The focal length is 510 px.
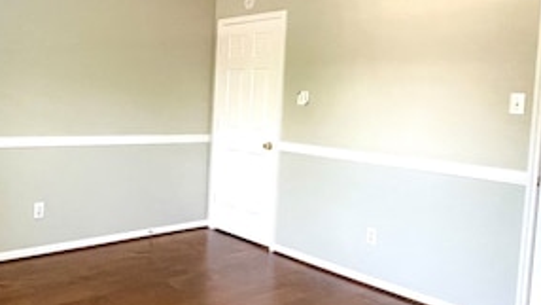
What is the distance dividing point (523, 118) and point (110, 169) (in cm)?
302

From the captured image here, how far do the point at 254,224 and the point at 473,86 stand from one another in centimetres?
218

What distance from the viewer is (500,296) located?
10.7 ft

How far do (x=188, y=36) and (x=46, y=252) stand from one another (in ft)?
7.44

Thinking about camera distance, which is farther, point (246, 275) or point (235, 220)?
point (235, 220)

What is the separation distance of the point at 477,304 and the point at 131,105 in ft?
9.65

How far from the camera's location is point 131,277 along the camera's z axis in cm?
355

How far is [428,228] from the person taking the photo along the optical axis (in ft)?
11.5

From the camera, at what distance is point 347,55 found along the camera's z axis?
3.83m

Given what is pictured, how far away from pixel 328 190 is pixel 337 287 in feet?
2.34

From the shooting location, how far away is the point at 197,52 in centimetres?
474

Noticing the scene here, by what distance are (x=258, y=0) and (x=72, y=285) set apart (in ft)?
9.10

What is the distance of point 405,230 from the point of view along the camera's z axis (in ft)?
11.8

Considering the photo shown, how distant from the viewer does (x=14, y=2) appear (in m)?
3.44

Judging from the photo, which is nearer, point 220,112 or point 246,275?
point 246,275

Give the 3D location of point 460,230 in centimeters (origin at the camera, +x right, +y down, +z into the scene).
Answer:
(114, 47, 338)

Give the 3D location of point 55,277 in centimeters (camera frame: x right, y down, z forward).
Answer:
(-152, 88, 343)

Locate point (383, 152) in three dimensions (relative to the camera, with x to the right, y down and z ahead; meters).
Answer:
(0.75, -0.01, 3.67)

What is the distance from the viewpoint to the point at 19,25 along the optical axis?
3.49 m

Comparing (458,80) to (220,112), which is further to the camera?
(220,112)

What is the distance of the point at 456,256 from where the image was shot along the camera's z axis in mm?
3398
